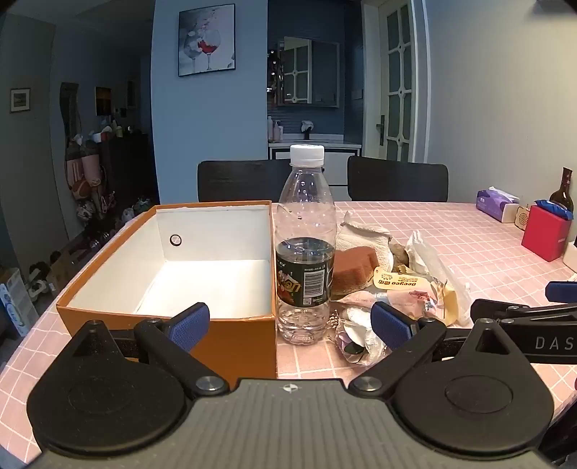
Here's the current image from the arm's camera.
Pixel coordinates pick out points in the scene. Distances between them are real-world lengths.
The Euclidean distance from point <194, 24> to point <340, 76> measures one hundred twenty-nine centimetres.
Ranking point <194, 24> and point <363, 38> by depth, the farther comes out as point <363, 38>.
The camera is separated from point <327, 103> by two hundred eleven centimetres.
